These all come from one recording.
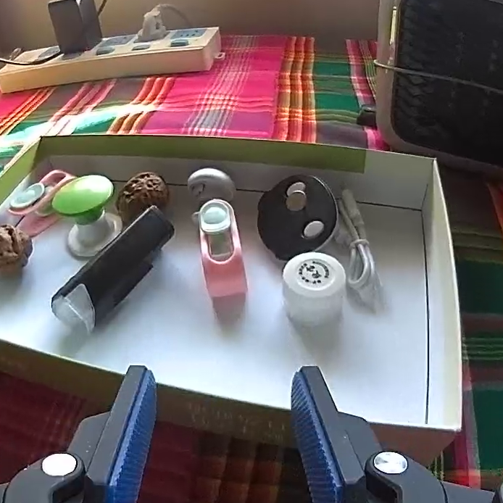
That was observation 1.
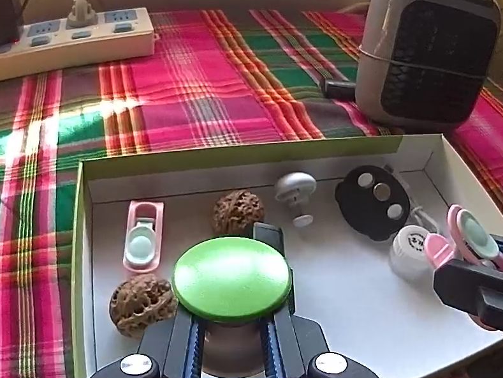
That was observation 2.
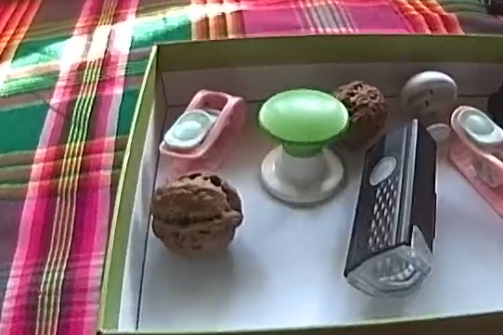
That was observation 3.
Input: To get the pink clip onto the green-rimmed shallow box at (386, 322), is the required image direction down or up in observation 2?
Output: Down
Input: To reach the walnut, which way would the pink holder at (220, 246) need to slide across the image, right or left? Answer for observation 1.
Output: Left
